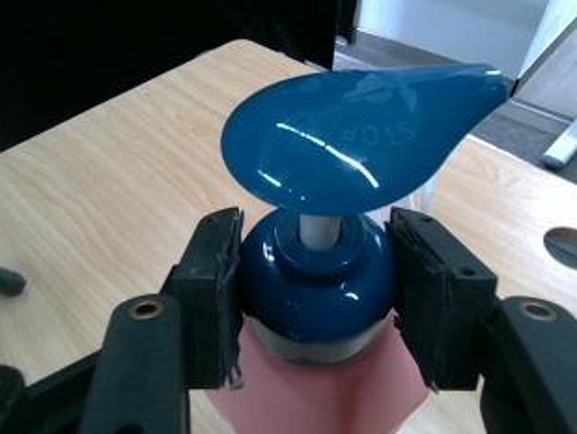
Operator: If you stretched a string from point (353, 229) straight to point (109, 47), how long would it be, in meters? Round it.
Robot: 1.28 m.
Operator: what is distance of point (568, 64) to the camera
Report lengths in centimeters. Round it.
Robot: 169 cm.
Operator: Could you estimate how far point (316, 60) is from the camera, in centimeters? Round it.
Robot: 175 cm.
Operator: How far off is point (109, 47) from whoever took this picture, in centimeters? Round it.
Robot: 115 cm.
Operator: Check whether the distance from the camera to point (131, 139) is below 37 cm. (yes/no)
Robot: No.
